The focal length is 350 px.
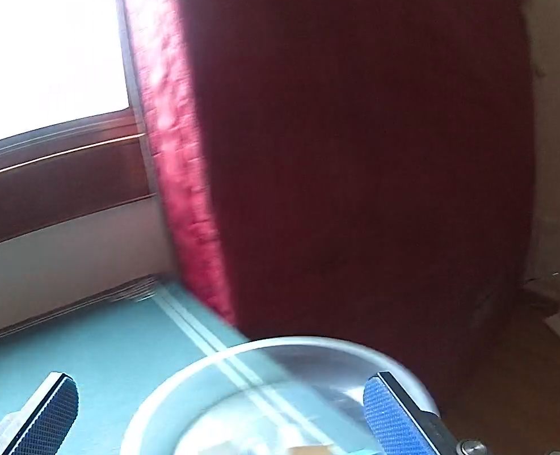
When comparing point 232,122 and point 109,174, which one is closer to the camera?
point 232,122

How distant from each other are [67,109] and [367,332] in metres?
0.717

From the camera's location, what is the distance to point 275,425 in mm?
259

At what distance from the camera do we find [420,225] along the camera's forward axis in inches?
23.80

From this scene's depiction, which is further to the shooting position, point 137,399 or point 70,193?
point 70,193

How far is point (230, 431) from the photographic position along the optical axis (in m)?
0.255

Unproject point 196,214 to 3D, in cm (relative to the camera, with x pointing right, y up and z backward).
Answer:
(-10.1, 1.7, -41.6)

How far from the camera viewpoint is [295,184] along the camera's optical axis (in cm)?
42.1

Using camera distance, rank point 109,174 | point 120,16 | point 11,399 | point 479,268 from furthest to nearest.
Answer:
point 479,268 → point 109,174 → point 120,16 → point 11,399

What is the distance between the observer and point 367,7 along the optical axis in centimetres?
46.3

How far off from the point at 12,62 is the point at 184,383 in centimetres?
69.6

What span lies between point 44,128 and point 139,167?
0.242 metres

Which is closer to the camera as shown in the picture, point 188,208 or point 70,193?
point 188,208

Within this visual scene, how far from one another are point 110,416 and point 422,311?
611mm

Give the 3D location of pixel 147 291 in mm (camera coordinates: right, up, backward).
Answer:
(-221, -105, -548)

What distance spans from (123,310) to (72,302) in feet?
0.424

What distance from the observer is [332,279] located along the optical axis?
480 millimetres

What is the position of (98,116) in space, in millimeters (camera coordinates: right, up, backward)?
(-362, 242, -629)

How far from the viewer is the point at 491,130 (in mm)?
827

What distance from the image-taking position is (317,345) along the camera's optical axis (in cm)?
31.3

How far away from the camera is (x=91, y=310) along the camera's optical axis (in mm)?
497

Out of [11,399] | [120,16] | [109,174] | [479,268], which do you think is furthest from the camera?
[479,268]

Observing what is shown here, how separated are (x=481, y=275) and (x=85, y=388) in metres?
1.004
